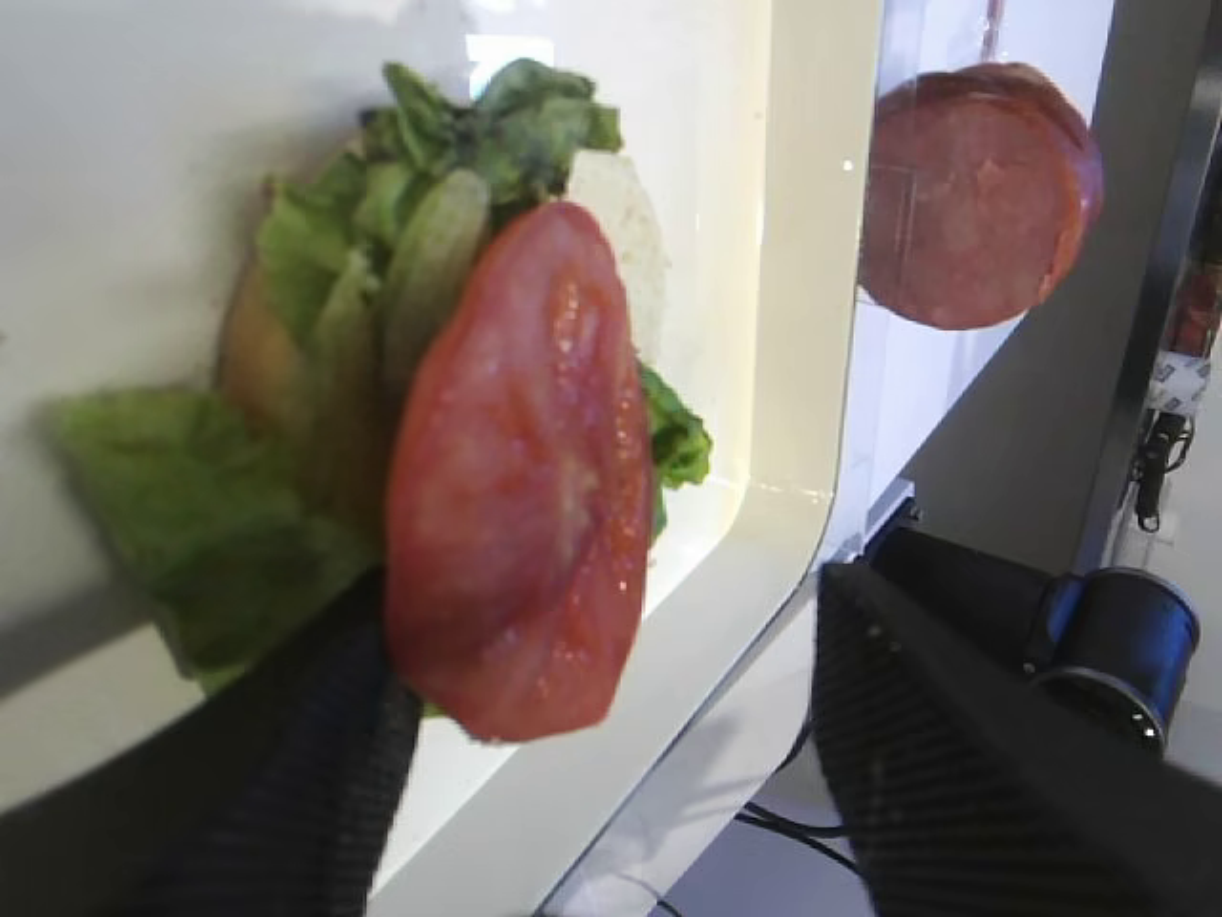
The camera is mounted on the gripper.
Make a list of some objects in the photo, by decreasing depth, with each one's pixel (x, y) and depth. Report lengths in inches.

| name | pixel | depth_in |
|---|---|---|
| black cylindrical camera | [1116, 646] | 17.6 |
| pink ham slice | [986, 191] | 9.3 |
| green lettuce leaf | [680, 442] | 6.1 |
| green lettuce leaf | [380, 127] | 4.8 |
| green lettuce leaf | [428, 123] | 4.6 |
| green lettuce leaf | [533, 149] | 4.5 |
| green lettuce leaf | [380, 214] | 4.5 |
| green lettuce leaf | [304, 239] | 4.5 |
| green lettuce leaf | [207, 514] | 4.5 |
| white tray | [142, 138] | 4.2 |

